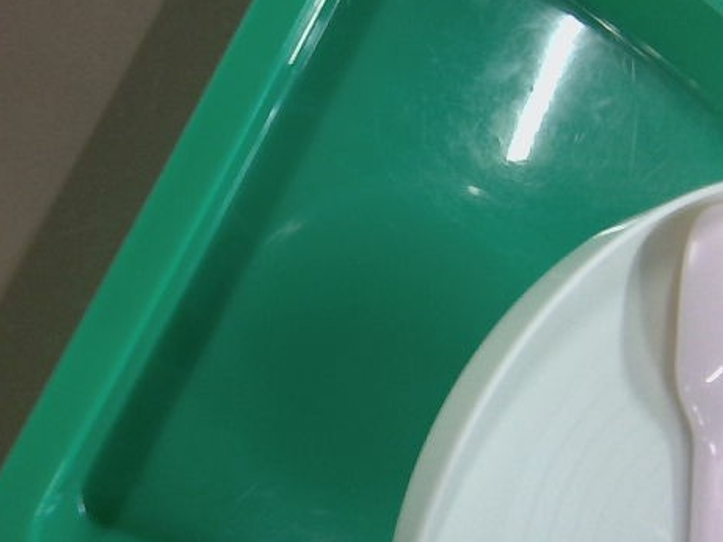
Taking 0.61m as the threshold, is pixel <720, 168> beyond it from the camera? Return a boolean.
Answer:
false
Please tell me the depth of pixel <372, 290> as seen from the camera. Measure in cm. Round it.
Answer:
roughly 24cm
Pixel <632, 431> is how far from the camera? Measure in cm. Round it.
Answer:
roughly 17cm
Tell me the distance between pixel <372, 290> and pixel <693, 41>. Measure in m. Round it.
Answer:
roughly 0.15m
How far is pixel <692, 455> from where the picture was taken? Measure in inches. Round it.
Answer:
roughly 7in
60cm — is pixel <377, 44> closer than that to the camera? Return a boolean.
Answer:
true
